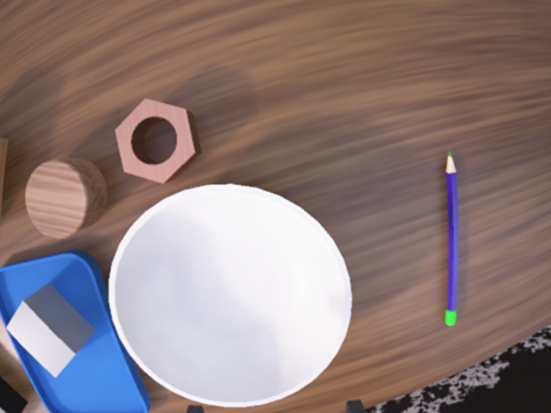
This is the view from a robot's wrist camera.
What is the depth value of the cylinder @ (65, 197)? Use a full sentence.
The range from the camera to the cylinder @ (65, 197) is 157mm.

Give me the range from the camera to the block @ (50, 329). Use a full sentence.
Along the camera's viewing axis, the block @ (50, 329) is 160mm out.

how far the block @ (50, 329) from the bowl @ (229, 295)
Use a full sentence.
Measured in 3D, the distance from the block @ (50, 329) to the bowl @ (229, 295) is 111mm.

What's the z-distance of the tray @ (102, 360) from the camera? Use a full sentence.
In this image, the depth of the tray @ (102, 360) is roughly 197mm.

What depth does the camera see pixel (470, 101) at? Use a full sentence.
The distance between the camera and pixel (470, 101) comes out to 184mm.

What's the camera's distance to the nut @ (138, 132)? Use a full sentence.
The estimated depth of the nut @ (138, 132) from the camera is 167mm.

Give me the range from the camera to the bowl @ (229, 295). Use a full sentence.
The distance between the camera and the bowl @ (229, 295) comes out to 192mm.

Give me the depth of the pencil @ (453, 241). Use a full sentence.
Looking through the camera, the pencil @ (453, 241) is about 190mm away.

